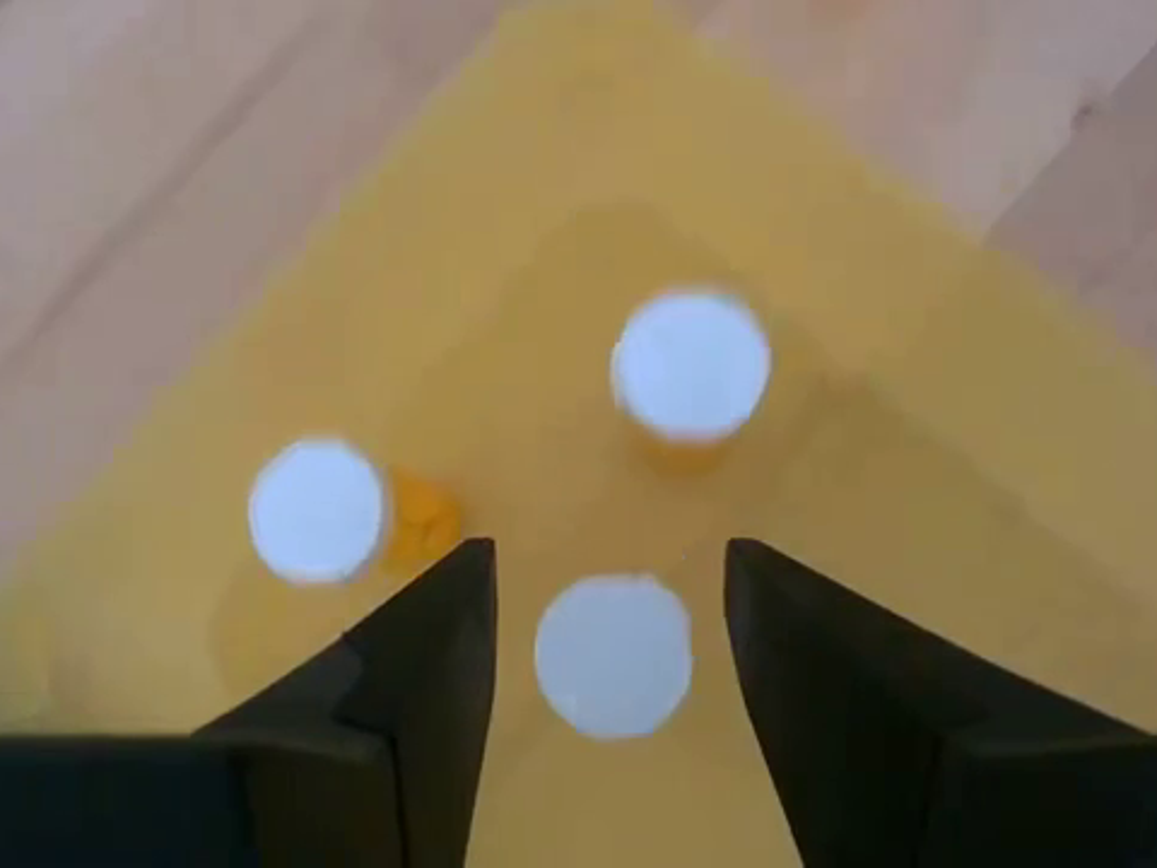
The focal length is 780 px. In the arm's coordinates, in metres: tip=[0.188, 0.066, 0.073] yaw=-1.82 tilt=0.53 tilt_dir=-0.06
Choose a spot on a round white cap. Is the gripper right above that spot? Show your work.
Round white cap: pixel (615, 642)
Going straight down, the gripper lands at: (619, 577)
Gap right in the picture ≈ -0.001 m
Gap up in the picture ≈ -0.011 m
Picture right, in the arm's axes = (cos(yaw), sin(yaw)) = (cos(-1.82), sin(-1.82)) = (-0.247, -0.969)
Picture up, in the arm's axes = (-sin(yaw), cos(yaw)) = (0.969, -0.247)
Move = gap right · picture right + gap up · picture up = -0.001 · (-0.247, -0.969) + (-0.011) · (0.969, -0.247) = (-0.010, 0.004) m
Goal = tip + move = (0.188, 0.066) + (-0.010, 0.004) = (0.178, 0.070) m
Length of the move = √((-0.010)² + 0.004²) = 0.011 m
Lined up (within 0.02 m)? 0.011 < 0.02, so yes
